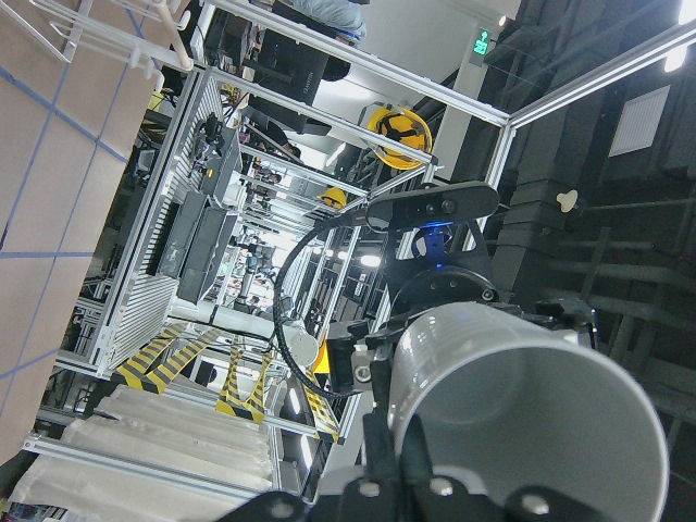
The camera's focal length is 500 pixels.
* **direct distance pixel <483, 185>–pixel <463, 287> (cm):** 7.4
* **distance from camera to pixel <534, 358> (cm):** 21.4
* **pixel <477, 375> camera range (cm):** 22.9
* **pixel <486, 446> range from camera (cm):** 22.9
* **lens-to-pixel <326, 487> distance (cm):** 13.3
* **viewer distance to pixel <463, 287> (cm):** 30.2
